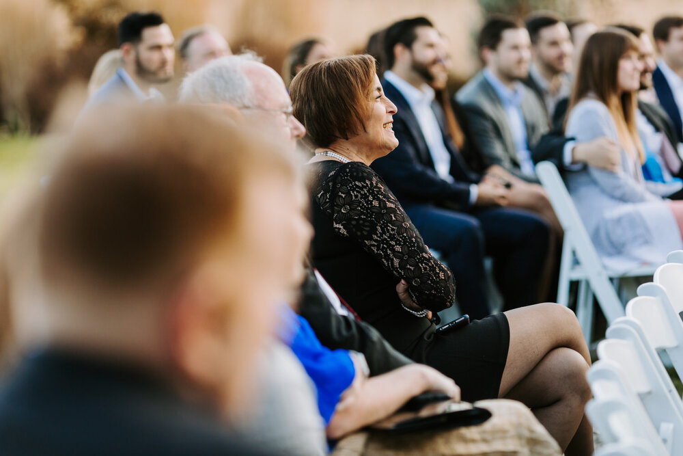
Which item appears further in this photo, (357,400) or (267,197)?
(357,400)

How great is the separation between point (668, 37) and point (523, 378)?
8.71m

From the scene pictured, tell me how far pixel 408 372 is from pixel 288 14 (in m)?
20.2

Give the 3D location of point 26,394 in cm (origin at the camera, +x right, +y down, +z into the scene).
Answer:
(-28, 15, 128)

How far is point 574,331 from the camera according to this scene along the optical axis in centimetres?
466

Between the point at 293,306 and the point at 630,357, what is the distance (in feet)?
2.82

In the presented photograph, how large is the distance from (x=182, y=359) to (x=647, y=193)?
24.7ft

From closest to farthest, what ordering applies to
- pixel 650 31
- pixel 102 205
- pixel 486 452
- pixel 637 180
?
pixel 102 205
pixel 486 452
pixel 637 180
pixel 650 31

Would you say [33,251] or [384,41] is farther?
[384,41]

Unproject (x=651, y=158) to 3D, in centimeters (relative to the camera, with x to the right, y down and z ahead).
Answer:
(207, -46, 945)

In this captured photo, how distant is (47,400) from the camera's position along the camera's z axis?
125 centimetres

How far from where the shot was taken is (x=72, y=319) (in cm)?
130

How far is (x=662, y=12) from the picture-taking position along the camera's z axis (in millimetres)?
28734

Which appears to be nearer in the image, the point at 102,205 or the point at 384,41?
the point at 102,205

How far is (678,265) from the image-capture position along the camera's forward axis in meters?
4.25

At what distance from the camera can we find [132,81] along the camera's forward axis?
35.1 ft

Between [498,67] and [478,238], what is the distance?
425 cm

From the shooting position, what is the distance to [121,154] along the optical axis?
1.28 metres

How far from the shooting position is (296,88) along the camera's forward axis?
200 inches

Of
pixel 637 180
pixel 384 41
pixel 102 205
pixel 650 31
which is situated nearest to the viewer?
pixel 102 205

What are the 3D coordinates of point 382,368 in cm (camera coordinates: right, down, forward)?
(11, 36, 360)

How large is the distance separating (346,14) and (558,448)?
72.0ft

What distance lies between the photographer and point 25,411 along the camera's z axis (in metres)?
1.25
